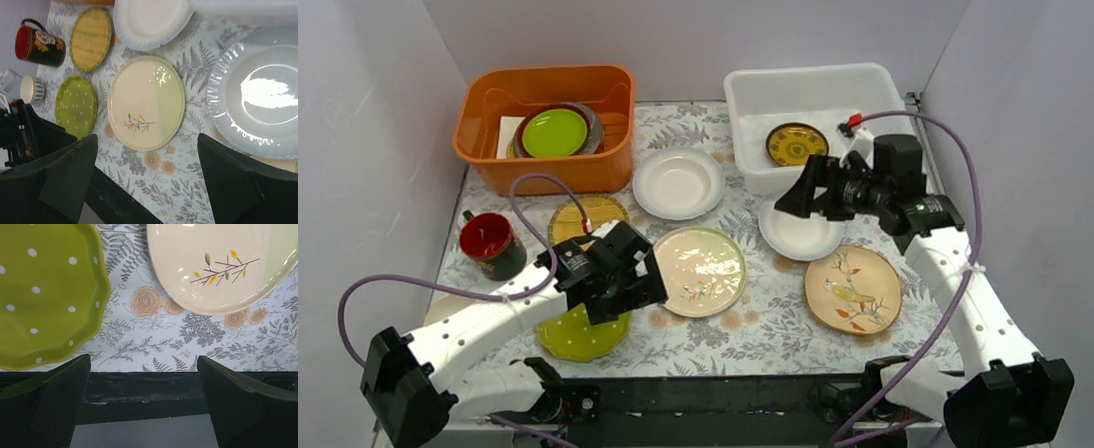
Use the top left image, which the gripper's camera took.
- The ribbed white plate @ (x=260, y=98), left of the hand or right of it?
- Right
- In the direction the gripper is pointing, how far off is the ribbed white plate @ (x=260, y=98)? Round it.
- Around 5 in
